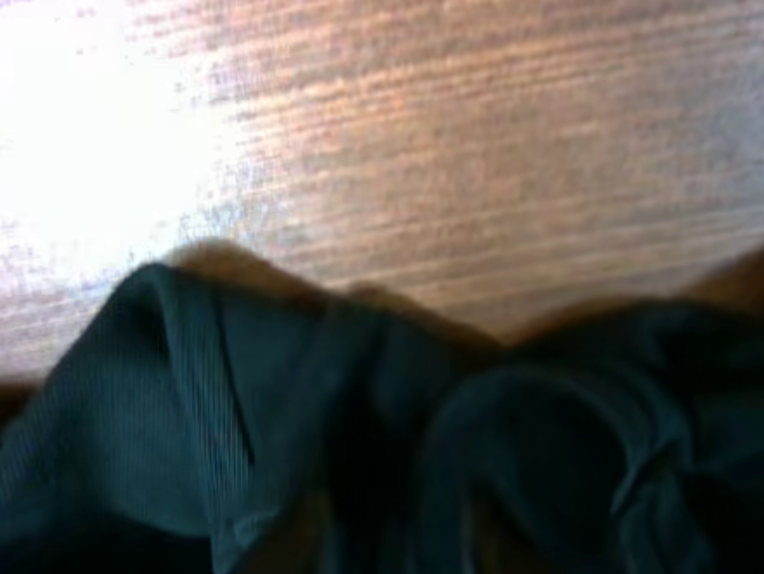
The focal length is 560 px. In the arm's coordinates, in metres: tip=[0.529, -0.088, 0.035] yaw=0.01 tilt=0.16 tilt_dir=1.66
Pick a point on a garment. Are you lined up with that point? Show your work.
Garment: at (707, 448)
Spot straight below the gripper: (398, 449)
Offset right in the picture ≈ 0.060 m
Offset up in the picture ≈ 0.001 m
Picture right, in the arm's axes = (cos(yaw), sin(yaw)) = (cos(0.01), sin(0.01)) = (1.000, 0.010)
Picture up, in the arm's axes = (-sin(yaw), cos(yaw)) = (-0.010, 1.000)
Move = offset right × picture right + offset up × picture up = 0.060 × (1.000, 0.010) + 0.001 × (-0.010, 1.000) = (0.060, 0.002) m
Target = tip + move = (0.529, -0.088) + (0.060, 0.002) = (0.589, -0.086) m
Length of the move = √(0.060² + 0.002²) = 0.060 m
Lined up (within 0.02 m)? 0.060 ≥ 0.02, so no
